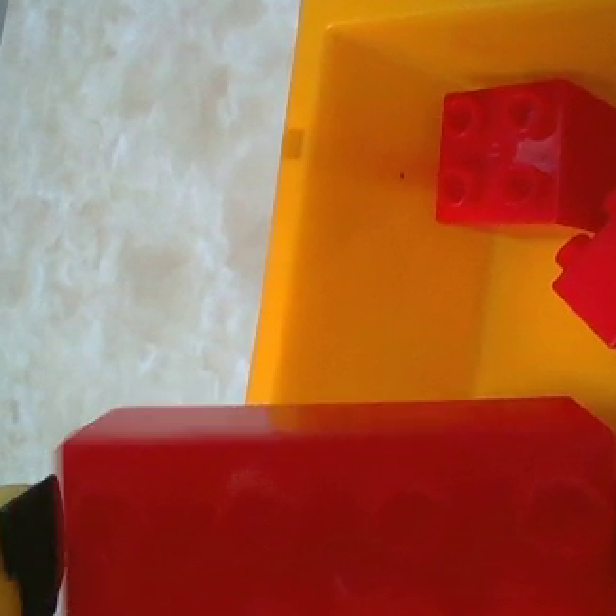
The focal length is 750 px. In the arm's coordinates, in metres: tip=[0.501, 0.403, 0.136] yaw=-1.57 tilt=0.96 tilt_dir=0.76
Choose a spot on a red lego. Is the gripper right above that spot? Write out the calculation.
Red lego: pixel (342, 537)
Spot straight below the gripper: (327, 522)
Gap right in the picture ≈ 0.010 m
Gap up in the picture ≈ 0.001 m
Picture right, in the arm's axes = (cos(yaw), sin(yaw)) = (cos(-1.57), sin(-1.57)) = (0.001, -1.000)
Picture up, in the arm's axes = (-sin(yaw), cos(yaw)) = (1.000, 0.001)
Move = gap right × picture right + gap up × picture up = 0.010 × (0.001, -1.000) + 0.001 × (1.000, 0.001) = (0.001, -0.010) m
New position = tip + move = (0.501, 0.403) + (0.001, -0.010) = (0.502, 0.393) m
Distance to move = √(0.001² + (-0.010)²) = 0.010 m
Lined up (within 0.02 m)? 0.010 < 0.02, so yes
